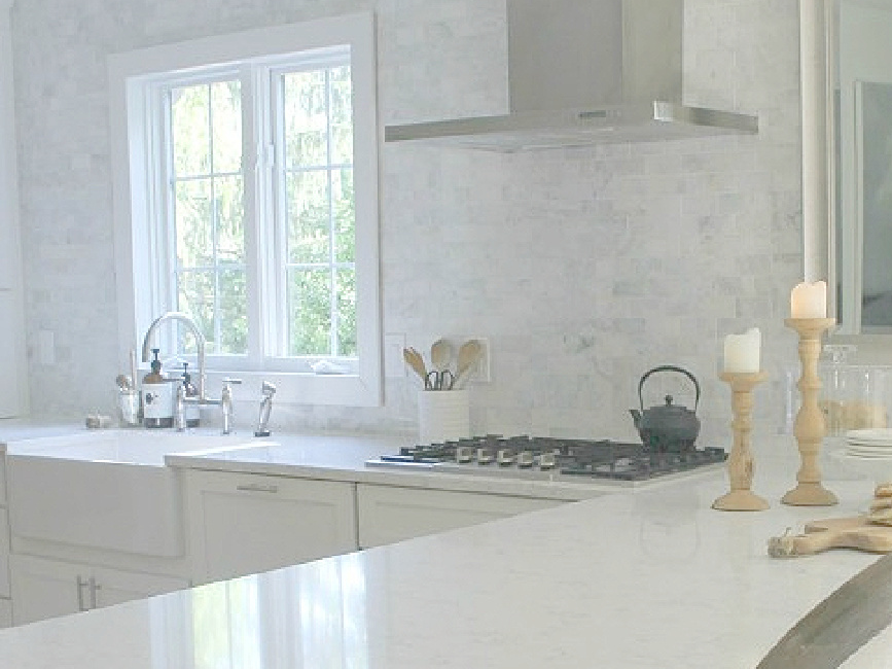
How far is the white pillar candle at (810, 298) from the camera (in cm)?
306.1
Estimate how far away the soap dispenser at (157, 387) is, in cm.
527.7
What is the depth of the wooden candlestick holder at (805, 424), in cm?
310.5
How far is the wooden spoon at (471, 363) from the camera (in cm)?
460.2
